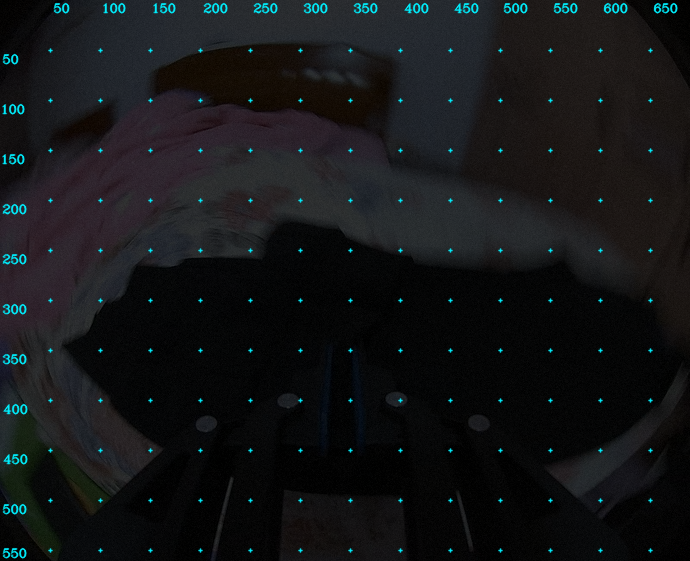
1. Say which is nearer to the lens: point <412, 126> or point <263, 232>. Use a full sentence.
Comparing point <412, 126> with point <263, 232>, the nearer to the camera is point <263, 232>.
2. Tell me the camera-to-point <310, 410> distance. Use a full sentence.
Point <310, 410> appears at a camera distance of 7.6 centimeters.
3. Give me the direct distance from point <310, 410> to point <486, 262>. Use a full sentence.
The distance from point <310, 410> to point <486, 262> is 33.9 centimeters.
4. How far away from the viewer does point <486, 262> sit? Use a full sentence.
From the lens, point <486, 262> is about 33.3 centimeters away.
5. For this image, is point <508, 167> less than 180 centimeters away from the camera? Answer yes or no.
yes
